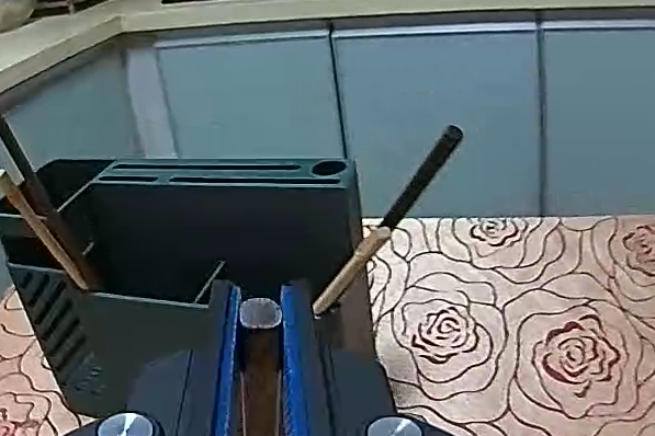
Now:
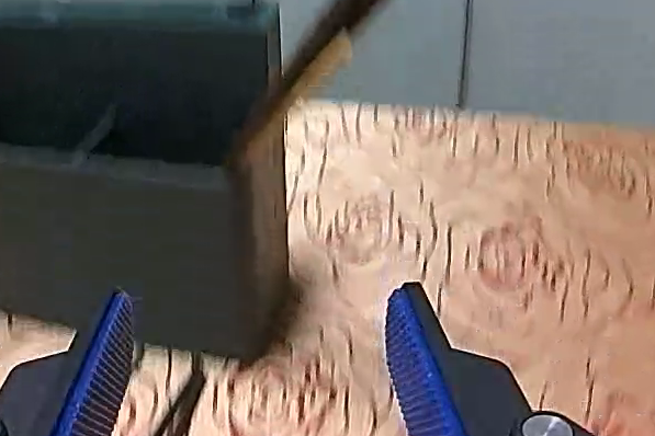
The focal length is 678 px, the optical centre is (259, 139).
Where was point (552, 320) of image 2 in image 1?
[607, 404]
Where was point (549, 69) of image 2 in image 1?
[623, 146]
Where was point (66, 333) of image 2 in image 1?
out of view
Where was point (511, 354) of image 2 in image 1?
out of view
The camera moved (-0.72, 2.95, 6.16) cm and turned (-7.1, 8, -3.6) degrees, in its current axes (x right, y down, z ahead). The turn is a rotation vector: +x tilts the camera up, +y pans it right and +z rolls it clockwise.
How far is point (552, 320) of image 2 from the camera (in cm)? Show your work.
Same point in image 1: (607, 404)
Lens distortion: too large to triangulate
Depth by eye ≈ 33.6 cm
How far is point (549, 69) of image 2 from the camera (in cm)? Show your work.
Same point in image 1: (623, 146)
Lens distortion: too large to triangulate
Depth by eye ≈ 106.0 cm
